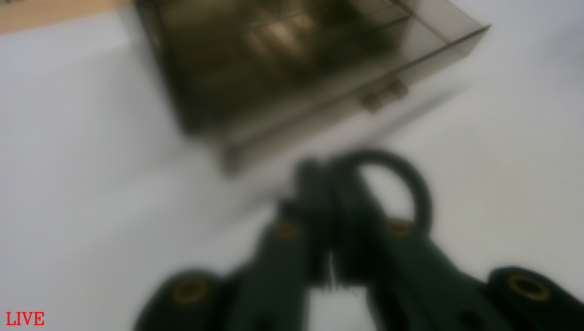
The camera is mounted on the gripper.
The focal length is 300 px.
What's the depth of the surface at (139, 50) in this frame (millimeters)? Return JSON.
{"answer_mm": 229}
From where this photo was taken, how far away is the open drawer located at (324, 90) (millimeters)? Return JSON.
{"answer_mm": 263}
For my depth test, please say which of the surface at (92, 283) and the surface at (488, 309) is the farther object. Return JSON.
{"answer": "surface at (92, 283)"}
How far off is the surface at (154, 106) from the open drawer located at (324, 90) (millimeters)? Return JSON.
{"answer_mm": 142}
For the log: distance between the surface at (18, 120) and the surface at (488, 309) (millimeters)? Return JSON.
{"answer_mm": 303}
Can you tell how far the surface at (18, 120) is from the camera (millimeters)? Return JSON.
{"answer_mm": 225}
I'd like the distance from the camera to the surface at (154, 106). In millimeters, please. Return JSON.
{"answer_mm": 241}
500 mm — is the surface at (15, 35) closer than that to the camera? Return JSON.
{"answer": true}
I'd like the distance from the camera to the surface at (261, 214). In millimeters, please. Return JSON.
{"answer_mm": 198}
